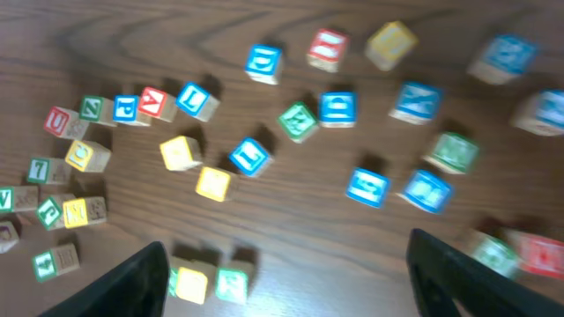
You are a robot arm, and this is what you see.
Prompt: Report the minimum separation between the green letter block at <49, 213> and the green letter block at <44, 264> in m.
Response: 0.024 m

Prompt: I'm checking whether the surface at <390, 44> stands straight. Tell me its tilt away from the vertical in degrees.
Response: 84°

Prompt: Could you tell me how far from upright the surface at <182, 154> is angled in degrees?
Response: 90°

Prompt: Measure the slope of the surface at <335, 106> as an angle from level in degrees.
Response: 2°

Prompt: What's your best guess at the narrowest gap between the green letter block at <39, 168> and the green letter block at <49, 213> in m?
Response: 0.019 m

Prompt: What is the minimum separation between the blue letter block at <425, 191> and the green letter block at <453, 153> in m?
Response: 0.009 m

